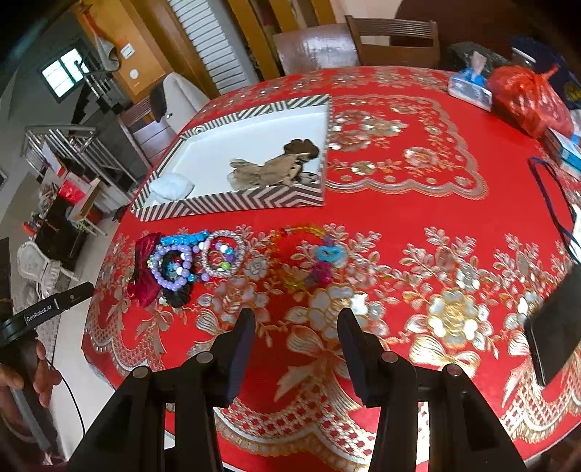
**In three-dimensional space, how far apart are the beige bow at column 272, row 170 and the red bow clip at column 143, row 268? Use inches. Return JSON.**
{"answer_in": 8.4}

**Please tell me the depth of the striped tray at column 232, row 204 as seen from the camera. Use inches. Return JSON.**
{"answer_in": 9.9}

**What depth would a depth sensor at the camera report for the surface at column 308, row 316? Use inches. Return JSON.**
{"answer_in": 7.3}

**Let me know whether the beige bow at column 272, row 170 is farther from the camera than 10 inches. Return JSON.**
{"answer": false}

